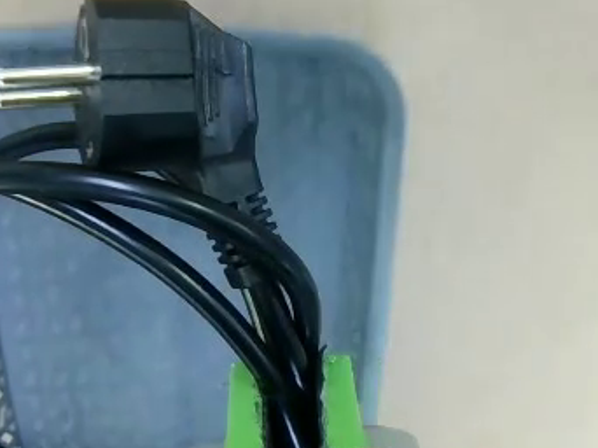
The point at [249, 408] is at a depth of 13 cm.
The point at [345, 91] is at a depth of 30 cm.
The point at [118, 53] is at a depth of 11 cm.
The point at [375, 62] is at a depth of 18 cm.
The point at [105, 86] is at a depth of 11 cm.
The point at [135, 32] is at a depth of 11 cm.
